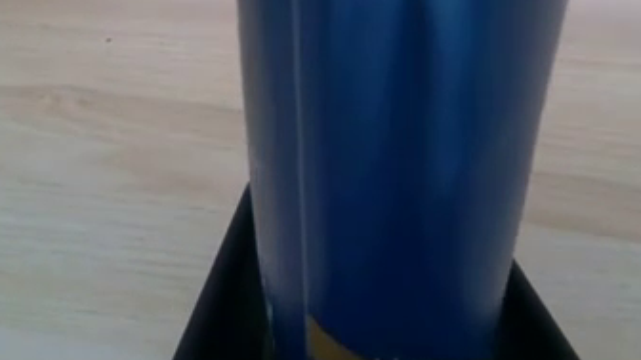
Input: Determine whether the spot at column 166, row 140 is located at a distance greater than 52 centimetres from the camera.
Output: No
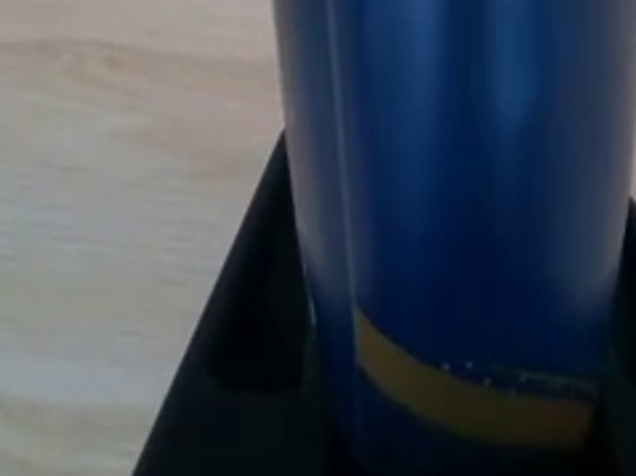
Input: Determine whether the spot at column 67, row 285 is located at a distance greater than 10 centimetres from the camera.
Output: Yes
